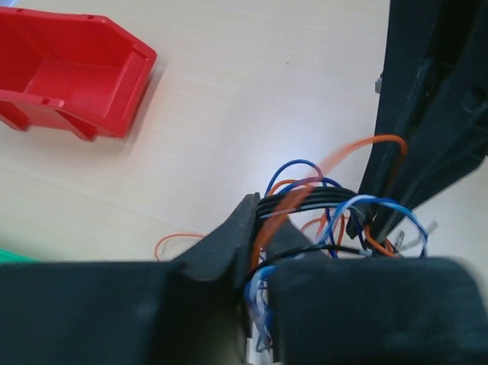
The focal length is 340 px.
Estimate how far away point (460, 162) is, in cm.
16.1
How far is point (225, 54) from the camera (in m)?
0.44
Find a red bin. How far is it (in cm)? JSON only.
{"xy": [74, 71], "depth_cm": 43.2}
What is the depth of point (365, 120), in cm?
38.5
